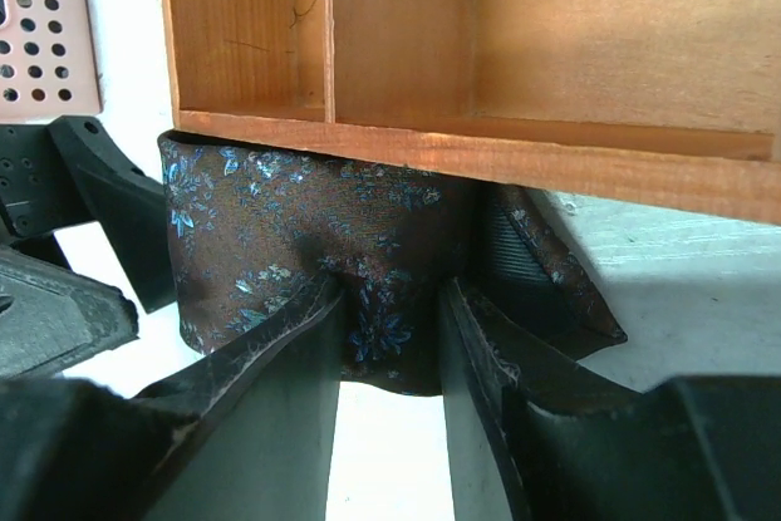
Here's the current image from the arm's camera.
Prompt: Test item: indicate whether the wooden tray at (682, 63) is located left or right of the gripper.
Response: Right

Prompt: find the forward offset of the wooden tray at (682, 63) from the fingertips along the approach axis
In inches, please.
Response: Around 0.3 in

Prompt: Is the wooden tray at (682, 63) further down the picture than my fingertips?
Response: No

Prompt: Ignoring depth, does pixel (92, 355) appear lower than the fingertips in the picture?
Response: Yes

